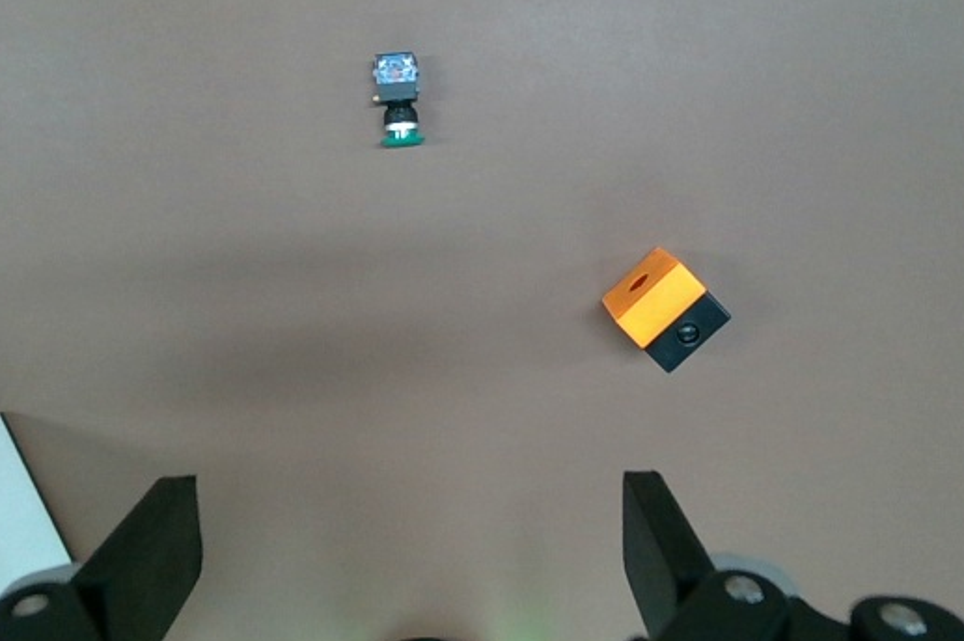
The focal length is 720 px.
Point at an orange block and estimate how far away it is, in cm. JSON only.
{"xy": [655, 293], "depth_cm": 59.1}
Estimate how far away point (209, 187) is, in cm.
66.3
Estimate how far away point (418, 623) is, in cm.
72.8
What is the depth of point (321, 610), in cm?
72.8
